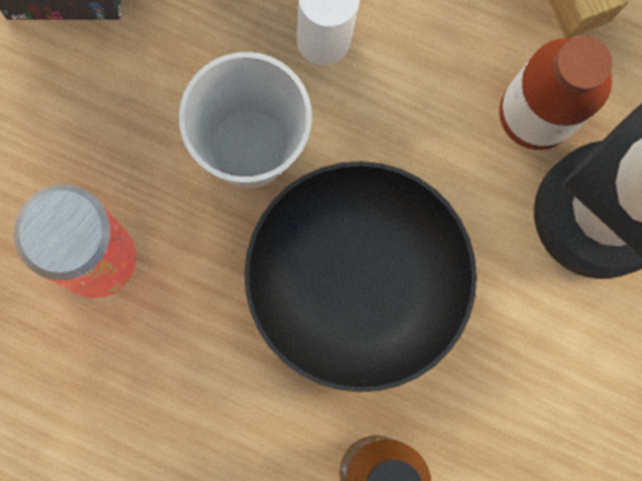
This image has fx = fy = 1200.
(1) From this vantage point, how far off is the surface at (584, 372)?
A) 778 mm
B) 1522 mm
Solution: A) 778 mm
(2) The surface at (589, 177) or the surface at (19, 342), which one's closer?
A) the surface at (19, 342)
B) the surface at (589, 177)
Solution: B) the surface at (589, 177)
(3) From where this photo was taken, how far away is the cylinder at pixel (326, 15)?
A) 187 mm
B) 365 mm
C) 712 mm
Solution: C) 712 mm
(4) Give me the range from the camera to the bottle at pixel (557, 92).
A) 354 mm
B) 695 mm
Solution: B) 695 mm
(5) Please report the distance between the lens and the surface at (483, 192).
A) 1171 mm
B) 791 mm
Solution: B) 791 mm
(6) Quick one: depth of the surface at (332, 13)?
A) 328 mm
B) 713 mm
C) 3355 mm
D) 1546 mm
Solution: B) 713 mm
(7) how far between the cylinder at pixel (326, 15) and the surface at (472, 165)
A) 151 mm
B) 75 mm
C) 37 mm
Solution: A) 151 mm
